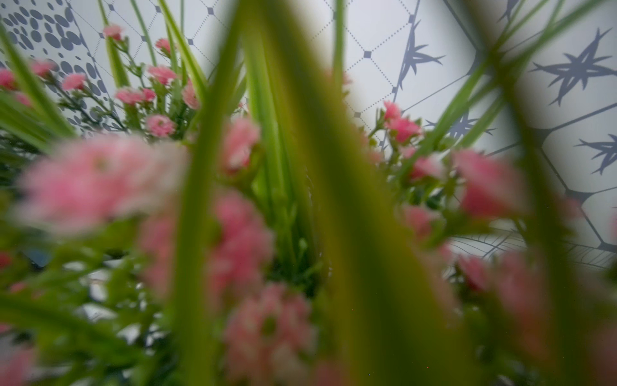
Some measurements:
Between the point at (x=58, y=54) and the point at (x=153, y=359), the one that lies farther from the camera is the point at (x=58, y=54).
Looking through the camera, the point at (x=149, y=375) is about 0.058 m away.
The distance between the camera and the point at (x=104, y=15) comes out to 0.268 m.
The actual distance between the point at (x=58, y=54) and the point at (x=506, y=32) is close to 0.555 m.
Taking the point at (x=396, y=14) as the reference, the point at (x=100, y=20) is farther away by 0.079 m.
The range from the camera to the point at (x=506, y=32) is 0.179 m.
